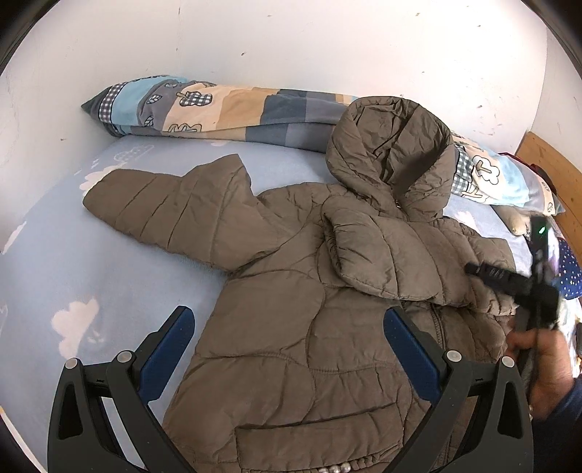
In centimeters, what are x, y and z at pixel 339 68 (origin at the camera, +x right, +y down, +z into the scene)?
(21.4, -75.1, 73.5)

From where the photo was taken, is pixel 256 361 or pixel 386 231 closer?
pixel 256 361

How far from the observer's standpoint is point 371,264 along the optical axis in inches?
8.51

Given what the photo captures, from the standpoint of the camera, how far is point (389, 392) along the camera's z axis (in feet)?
0.49

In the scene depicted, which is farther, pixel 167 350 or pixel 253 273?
pixel 253 273

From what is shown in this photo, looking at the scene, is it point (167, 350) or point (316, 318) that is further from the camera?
point (316, 318)

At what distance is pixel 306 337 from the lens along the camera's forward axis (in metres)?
0.18

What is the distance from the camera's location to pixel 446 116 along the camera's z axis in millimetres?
748

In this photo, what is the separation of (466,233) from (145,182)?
60.2 centimetres

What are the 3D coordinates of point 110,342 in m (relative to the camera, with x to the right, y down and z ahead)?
(-0.204, 0.113, 0.174)

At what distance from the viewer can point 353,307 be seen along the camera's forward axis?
8.20 inches

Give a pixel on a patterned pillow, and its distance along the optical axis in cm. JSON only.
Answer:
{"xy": [218, 109], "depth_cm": 53.7}

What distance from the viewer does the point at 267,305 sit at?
0.661 feet

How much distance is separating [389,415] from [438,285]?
0.498ft

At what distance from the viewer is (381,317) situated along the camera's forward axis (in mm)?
203

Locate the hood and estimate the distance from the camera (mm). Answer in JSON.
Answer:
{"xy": [393, 153], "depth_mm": 420}

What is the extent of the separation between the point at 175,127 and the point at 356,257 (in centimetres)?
63.1

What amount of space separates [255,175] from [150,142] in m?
0.42

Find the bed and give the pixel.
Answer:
[73, 255]

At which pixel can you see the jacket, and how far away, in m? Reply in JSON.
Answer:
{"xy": [313, 328], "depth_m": 0.192}

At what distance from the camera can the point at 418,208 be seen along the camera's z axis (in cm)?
36.3
